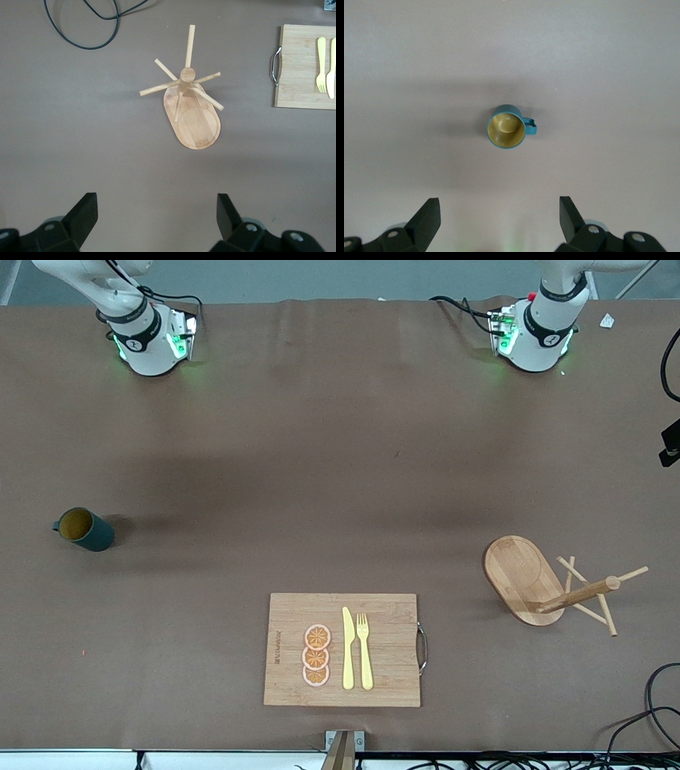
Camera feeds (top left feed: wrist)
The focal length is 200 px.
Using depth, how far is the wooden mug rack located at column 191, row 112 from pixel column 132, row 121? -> 7.2 in
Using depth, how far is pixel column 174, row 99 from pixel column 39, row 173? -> 19.1 in
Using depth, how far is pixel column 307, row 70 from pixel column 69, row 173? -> 30.9 in
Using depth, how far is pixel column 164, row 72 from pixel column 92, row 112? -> 9.8 in
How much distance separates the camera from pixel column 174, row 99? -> 24.0 in
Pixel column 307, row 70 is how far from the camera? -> 23.3 in
